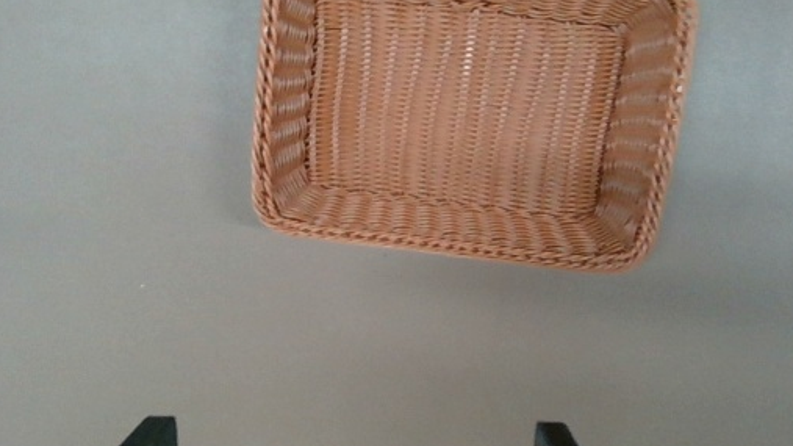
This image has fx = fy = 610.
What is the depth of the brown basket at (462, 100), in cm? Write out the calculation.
Actual span: about 34.6 cm
Edge pixels: (258, 74), (677, 126)
Span in the image = sqrt((677 - 258)^2 + (126 - 74)^2) = 422 px
Depth = focal length * actual span / span in the image = 610 * 34.6 / 422 = 50.0 cm
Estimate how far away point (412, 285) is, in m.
0.594
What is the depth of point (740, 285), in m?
0.593
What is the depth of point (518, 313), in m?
0.600
